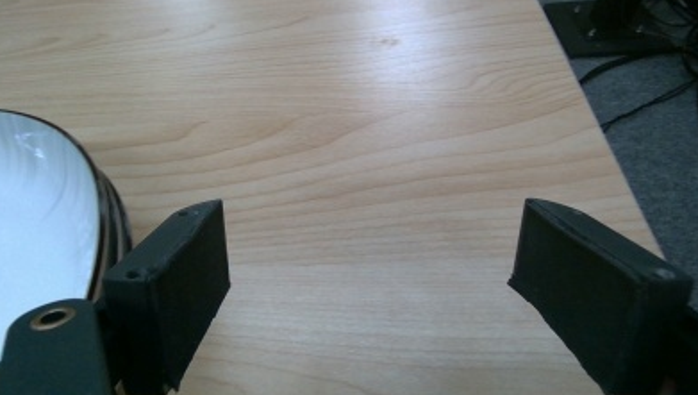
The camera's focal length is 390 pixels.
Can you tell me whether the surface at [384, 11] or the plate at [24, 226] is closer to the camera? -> Should be the plate at [24, 226].
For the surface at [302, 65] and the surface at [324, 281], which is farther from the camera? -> The surface at [302, 65] is further.
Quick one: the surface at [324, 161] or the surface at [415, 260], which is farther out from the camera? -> That's the surface at [324, 161].
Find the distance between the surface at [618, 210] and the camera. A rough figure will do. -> 159 millimetres, roughly.
